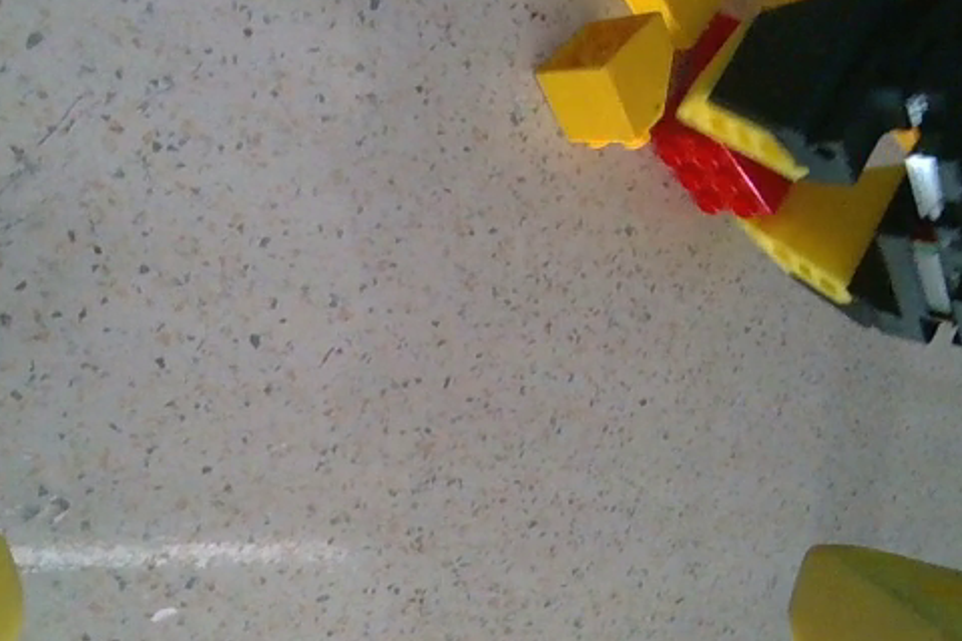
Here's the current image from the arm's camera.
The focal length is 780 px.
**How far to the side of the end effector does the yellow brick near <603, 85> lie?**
6.2 cm right, roughly.

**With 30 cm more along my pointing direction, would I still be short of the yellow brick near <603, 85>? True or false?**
False.

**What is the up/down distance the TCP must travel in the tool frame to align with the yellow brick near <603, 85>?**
Looks like 2.0 cm up.

